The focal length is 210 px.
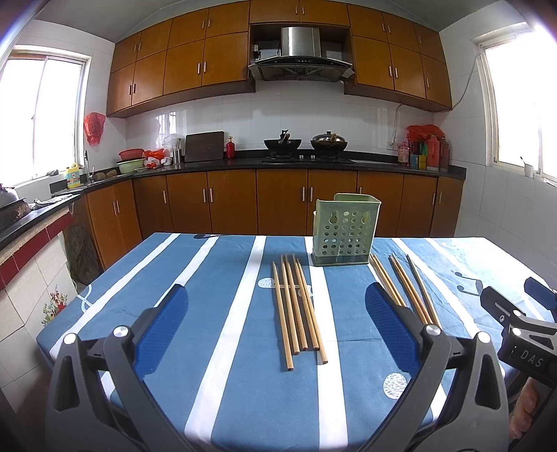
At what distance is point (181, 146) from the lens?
193.0 cm

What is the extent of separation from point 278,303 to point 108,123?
254.3 cm

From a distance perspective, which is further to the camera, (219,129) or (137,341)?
(219,129)

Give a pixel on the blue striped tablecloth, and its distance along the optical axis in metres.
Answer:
(226, 313), 0.299 metres

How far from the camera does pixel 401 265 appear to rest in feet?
1.381

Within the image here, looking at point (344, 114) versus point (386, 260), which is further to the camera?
point (344, 114)

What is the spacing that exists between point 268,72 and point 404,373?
2.014m

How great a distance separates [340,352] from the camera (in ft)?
0.747

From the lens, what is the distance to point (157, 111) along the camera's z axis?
6.033 ft

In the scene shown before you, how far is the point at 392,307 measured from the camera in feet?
0.288

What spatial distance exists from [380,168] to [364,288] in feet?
4.462

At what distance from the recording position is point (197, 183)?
153.0 cm

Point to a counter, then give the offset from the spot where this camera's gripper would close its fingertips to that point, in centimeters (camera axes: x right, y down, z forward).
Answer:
[279, 163], offset (0.8, -47.8, 133.1)

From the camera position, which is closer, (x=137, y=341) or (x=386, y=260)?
(x=137, y=341)

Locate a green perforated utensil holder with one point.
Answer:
[345,231]

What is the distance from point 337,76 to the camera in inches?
60.76

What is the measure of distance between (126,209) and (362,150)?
2.254 meters

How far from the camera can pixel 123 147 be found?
1914 millimetres

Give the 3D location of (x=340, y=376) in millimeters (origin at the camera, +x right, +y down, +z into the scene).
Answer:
(71, 172, 193)

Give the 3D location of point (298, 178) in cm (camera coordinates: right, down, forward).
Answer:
(15.0, -34.2, 149.6)
